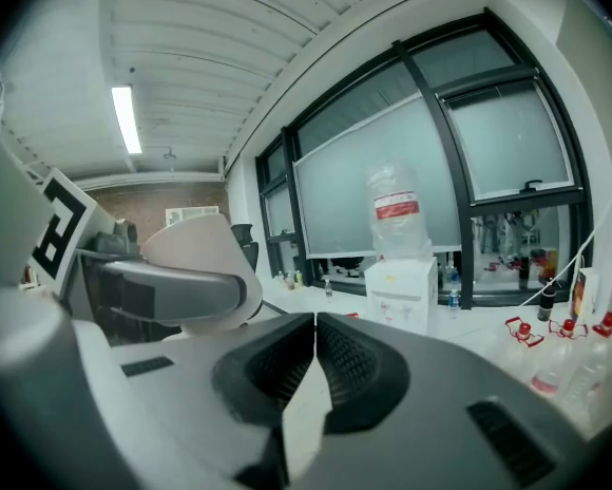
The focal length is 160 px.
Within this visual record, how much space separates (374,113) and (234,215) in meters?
2.769

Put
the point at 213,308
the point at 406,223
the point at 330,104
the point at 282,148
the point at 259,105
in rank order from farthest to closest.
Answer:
the point at 282,148 → the point at 259,105 → the point at 330,104 → the point at 406,223 → the point at 213,308

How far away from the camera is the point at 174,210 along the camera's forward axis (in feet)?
7.740

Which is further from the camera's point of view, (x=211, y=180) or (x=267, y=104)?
(x=211, y=180)

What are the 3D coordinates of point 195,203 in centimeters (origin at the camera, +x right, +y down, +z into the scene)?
(-220.2, -79.8, 277.4)

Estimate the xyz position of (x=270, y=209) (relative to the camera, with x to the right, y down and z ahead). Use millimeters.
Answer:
(-574, -567, 2506)

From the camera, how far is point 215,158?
8.815 feet

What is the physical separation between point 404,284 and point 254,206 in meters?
2.437

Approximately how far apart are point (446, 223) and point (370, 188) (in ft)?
2.315

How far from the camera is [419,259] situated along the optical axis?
621mm

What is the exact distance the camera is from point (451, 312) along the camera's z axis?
799mm

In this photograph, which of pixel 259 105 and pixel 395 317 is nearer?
pixel 395 317

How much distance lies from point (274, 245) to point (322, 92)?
222.4cm

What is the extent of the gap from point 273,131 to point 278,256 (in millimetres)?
1904

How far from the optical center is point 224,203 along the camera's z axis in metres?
3.148

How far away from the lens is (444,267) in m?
0.993

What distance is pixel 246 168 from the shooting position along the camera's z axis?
8.016 feet

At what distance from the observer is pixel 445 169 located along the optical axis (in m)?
0.787

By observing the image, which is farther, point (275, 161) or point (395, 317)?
point (275, 161)

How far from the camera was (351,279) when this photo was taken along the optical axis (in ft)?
5.421

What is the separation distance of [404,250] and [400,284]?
0.149 metres

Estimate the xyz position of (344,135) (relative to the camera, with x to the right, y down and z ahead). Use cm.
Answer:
(36.5, -105.2, 131.2)

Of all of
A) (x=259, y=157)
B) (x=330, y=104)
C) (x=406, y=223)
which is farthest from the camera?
(x=259, y=157)
